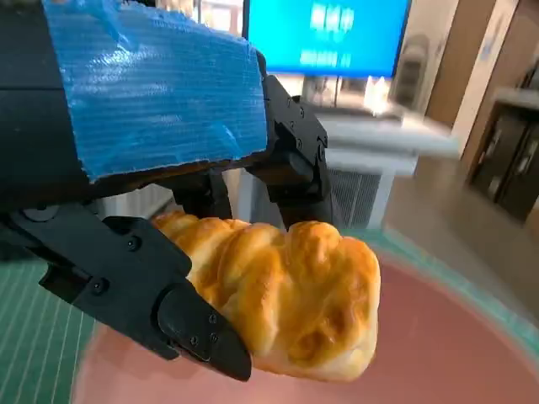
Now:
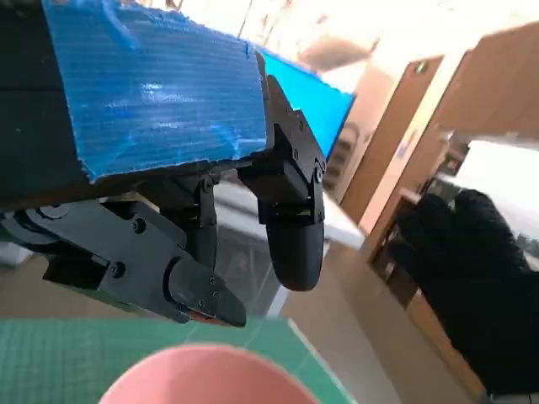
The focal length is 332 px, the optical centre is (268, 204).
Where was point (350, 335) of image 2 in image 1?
[459, 262]
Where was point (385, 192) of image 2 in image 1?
[472, 105]
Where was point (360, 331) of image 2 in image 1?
[471, 257]
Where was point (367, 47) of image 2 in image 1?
out of view
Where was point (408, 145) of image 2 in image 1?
[493, 40]
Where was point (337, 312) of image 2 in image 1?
[439, 242]
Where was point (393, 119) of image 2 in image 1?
[469, 11]
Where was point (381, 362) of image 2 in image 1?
[502, 286]
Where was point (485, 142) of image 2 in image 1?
out of view
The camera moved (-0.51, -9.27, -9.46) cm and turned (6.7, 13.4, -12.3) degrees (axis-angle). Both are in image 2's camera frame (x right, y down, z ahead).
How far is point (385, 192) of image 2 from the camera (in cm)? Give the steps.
Match in image 1: (472, 105)
Lens distortion: small
Corrected for the turn = (472, 105) rotated by (-6.7, -13.4, 12.3) degrees = (385, 186)
Parallax in y = 186 − 192 = -6 px, too small to triangulate
Depth by eye ≈ 353.0 cm
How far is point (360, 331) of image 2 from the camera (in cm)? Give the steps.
Match in image 1: (471, 257)
Lens distortion: small
Corrected for the turn = (471, 257) rotated by (-6.7, -13.4, 12.3) degrees = (363, 322)
Parallax in y = 322 − 331 = -9 px, too small to triangulate
Depth by eye ≈ 210.3 cm
